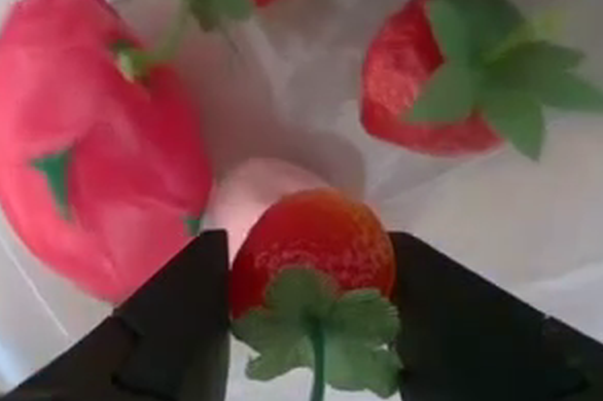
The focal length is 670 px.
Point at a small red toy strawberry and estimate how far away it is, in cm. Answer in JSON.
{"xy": [466, 75], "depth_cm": 11.0}
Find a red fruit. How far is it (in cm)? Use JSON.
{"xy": [91, 142], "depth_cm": 12.6}
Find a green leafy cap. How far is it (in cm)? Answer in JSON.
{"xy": [357, 319], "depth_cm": 8.9}
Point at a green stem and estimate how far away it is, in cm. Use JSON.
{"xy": [315, 334], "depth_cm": 9.0}
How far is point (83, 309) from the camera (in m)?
0.202
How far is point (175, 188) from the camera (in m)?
0.132
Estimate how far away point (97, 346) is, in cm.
6.7
